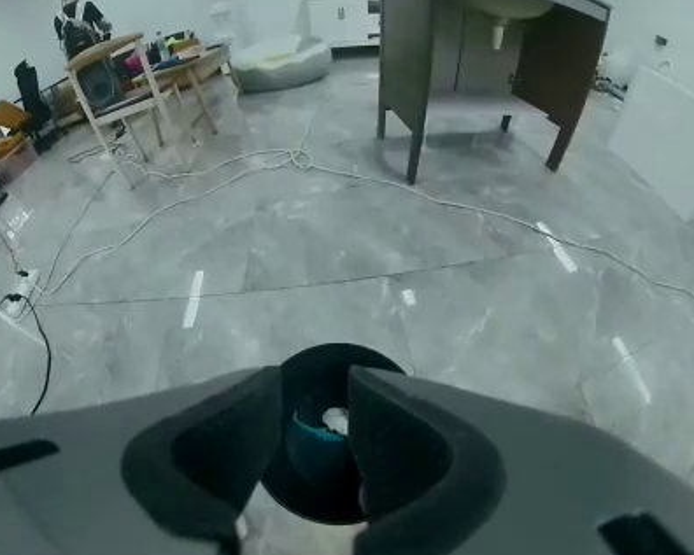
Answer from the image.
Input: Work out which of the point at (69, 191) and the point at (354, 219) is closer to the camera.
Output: point at (354, 219)
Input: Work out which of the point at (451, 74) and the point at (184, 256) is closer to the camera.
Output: point at (184, 256)
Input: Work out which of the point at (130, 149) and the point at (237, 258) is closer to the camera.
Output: point at (237, 258)
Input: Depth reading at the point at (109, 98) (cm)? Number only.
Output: 69.5
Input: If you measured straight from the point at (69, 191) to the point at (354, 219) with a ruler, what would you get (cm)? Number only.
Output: 176.7
